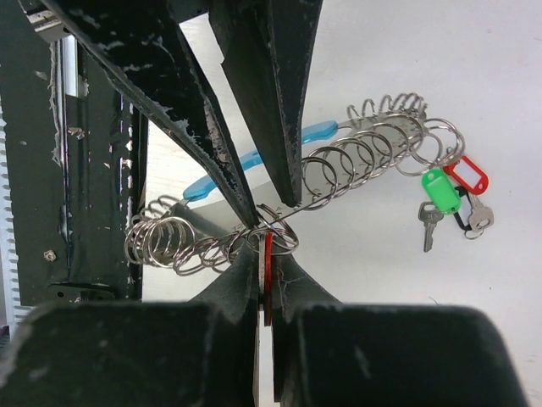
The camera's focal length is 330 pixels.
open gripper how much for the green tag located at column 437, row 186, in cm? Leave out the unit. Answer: 2.1
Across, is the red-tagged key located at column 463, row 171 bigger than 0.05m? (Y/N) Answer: N
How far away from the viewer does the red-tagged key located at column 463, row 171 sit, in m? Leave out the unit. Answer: 0.304
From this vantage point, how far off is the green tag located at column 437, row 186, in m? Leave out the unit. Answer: 0.309
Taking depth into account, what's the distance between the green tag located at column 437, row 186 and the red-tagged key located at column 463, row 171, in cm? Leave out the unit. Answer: 2.6
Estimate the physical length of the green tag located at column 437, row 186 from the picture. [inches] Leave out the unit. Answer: 1.9
